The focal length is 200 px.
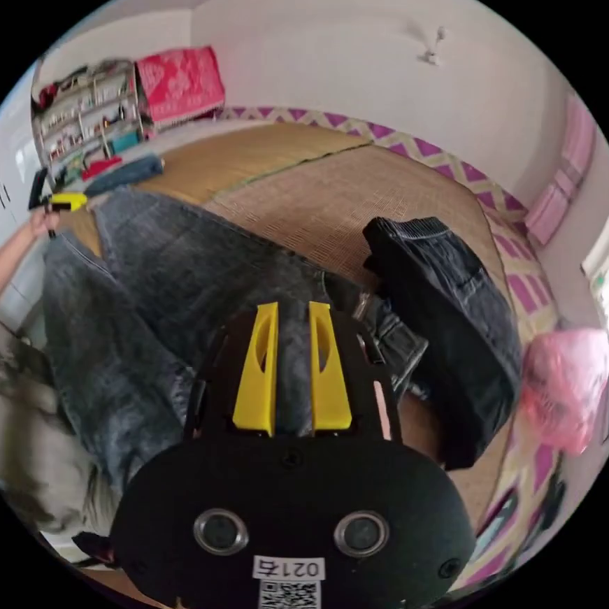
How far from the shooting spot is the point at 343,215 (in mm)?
512

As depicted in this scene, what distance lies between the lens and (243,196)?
0.52 meters

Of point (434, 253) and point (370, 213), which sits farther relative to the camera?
point (370, 213)

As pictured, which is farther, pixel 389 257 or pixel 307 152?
pixel 307 152

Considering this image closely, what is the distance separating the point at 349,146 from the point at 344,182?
663 mm

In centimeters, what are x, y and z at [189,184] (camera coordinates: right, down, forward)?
(-39.4, -41.7, 55.2)

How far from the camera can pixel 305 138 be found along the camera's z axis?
1.01m

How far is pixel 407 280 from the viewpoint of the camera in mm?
269

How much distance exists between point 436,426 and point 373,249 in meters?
0.31

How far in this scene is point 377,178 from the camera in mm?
734

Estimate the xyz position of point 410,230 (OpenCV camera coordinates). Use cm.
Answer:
(20.0, -13.9, 33.4)

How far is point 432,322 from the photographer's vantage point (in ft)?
0.79

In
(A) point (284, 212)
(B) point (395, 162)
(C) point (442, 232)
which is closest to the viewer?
(C) point (442, 232)

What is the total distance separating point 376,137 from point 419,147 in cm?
35.3

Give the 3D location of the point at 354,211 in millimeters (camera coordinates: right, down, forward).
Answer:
(146, -267, 535)

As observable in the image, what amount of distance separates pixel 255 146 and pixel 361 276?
0.96m

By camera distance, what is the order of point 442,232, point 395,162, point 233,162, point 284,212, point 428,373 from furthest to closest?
point 395,162
point 233,162
point 284,212
point 442,232
point 428,373

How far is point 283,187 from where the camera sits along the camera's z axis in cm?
57.3

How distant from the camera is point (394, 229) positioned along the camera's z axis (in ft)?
1.03

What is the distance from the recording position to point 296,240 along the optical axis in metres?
0.43

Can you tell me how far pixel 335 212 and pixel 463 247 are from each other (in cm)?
33.5

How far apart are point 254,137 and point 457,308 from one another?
1.39 meters
